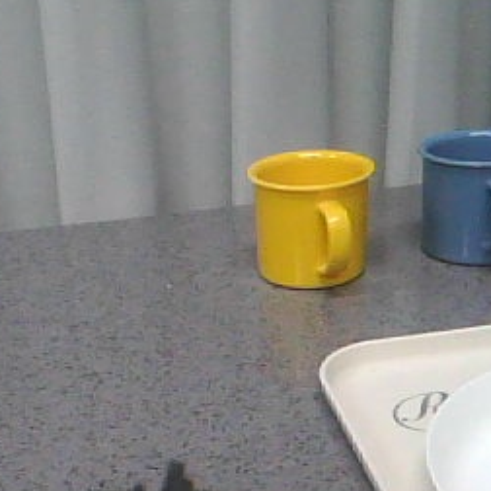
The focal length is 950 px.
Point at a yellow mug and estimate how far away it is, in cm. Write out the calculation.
Location: (310, 201)
Edges: (256, 219), (367, 219)
Size in pixels = 367 - 256 = 111 px
True size ~ 6.6 cm
Depth = focal length * true size / size in pixels = 950 * 6.6 / 111 = 56.5 cm
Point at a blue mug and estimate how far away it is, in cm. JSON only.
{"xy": [480, 174], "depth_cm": 56.4}
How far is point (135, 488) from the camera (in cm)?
40.0
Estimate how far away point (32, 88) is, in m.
0.698
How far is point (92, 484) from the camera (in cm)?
41.7
